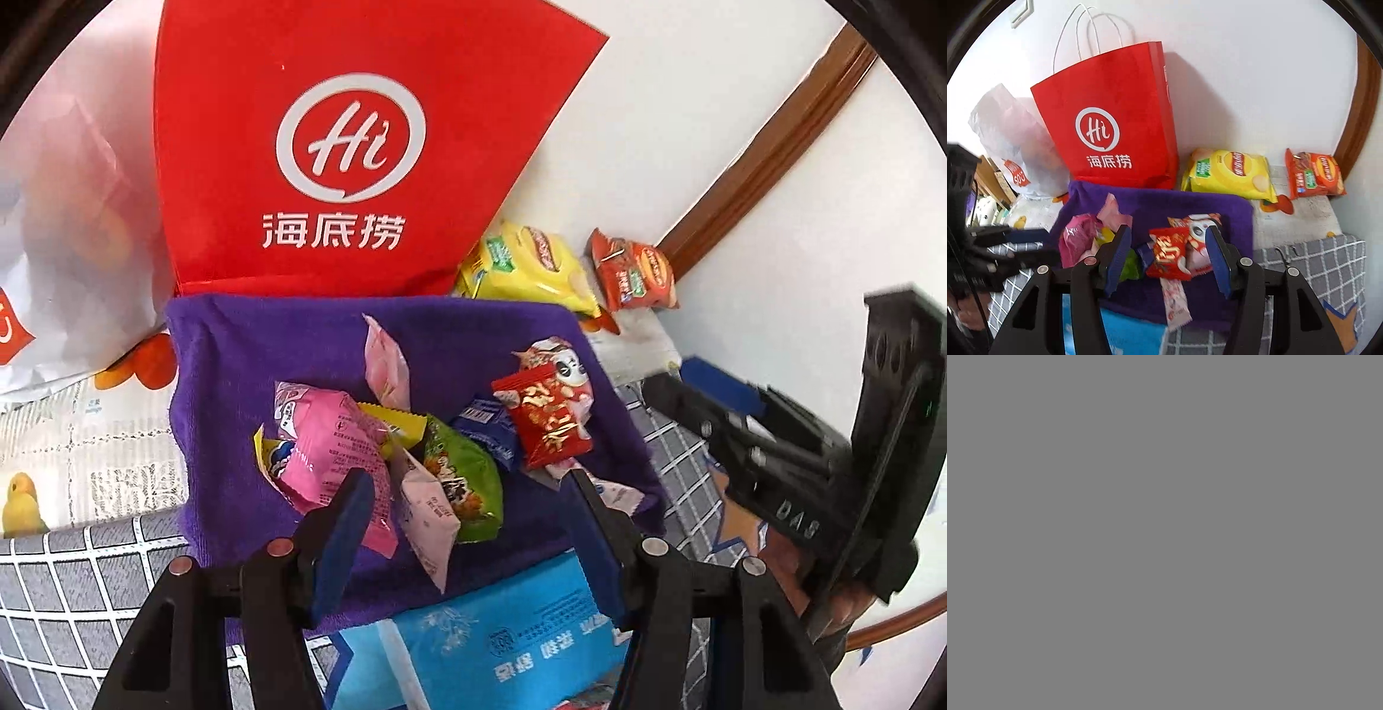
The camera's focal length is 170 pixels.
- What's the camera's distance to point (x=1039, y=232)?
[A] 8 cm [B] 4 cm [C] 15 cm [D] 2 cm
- C
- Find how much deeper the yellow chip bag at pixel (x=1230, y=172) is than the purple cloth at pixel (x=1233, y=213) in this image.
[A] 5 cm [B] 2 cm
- A
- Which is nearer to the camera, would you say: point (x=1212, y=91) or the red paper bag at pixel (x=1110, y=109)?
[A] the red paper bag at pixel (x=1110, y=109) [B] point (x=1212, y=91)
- A
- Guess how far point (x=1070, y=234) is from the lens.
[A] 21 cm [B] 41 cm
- A
